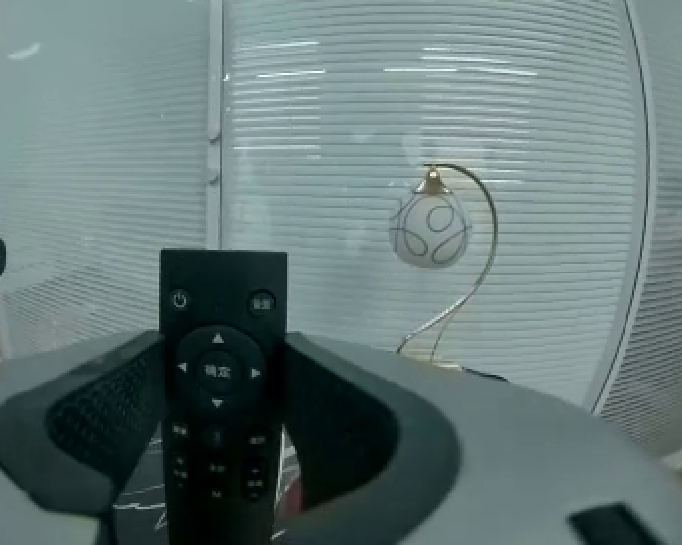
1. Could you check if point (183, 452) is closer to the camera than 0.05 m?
No.
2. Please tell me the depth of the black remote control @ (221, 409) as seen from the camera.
Maybe 0.097 m.
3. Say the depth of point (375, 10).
Roughly 0.509 m from the viewpoint.
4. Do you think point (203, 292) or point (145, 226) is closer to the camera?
That would be point (203, 292).
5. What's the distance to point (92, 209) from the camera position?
The camera is 0.627 m from point (92, 209).
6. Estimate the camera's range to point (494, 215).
Looks like 0.540 m.
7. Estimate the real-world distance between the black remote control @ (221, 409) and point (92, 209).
That's roughly 0.853 m.
